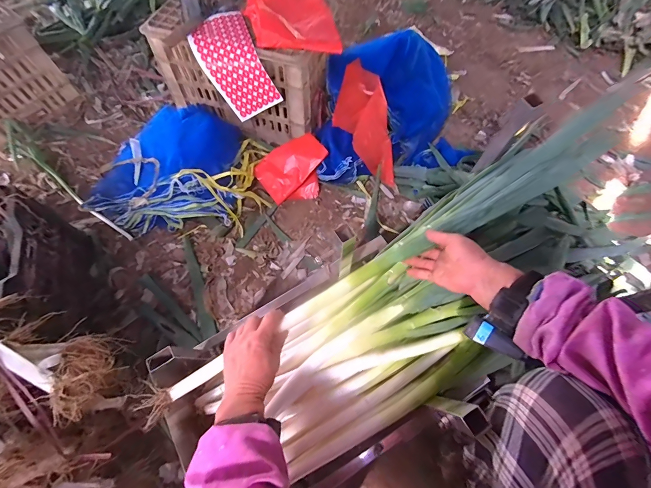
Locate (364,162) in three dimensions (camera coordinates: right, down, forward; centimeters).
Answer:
(11.7, -24.3, 93.3)

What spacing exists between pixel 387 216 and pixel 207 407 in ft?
2.234

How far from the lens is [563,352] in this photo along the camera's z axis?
32.6cm

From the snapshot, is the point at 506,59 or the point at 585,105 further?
the point at 506,59

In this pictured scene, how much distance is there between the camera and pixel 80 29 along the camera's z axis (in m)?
1.251

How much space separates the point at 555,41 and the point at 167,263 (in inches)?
70.76

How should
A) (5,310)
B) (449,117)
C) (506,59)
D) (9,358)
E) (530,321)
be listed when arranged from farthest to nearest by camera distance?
1. (506,59)
2. (449,117)
3. (5,310)
4. (9,358)
5. (530,321)

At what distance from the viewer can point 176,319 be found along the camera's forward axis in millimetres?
810

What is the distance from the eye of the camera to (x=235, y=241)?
3.016 feet

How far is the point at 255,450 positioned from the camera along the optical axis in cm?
33.6

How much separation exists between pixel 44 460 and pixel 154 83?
119.1cm

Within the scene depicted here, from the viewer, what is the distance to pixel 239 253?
35.81 inches

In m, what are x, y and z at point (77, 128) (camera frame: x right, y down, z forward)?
(-0.871, -0.406, 1.073)

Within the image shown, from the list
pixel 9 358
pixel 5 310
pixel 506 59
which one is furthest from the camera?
pixel 506 59

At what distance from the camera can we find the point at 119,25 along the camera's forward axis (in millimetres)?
1243

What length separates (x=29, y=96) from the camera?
1.003 metres

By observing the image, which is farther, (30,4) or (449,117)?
(30,4)

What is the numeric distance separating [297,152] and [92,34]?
3.427ft

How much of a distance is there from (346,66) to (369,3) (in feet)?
2.726

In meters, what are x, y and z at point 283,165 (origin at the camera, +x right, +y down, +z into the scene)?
(-0.132, -0.244, 0.959)

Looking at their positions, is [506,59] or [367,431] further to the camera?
[506,59]

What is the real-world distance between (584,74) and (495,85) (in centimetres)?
38.7

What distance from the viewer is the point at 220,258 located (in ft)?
2.924
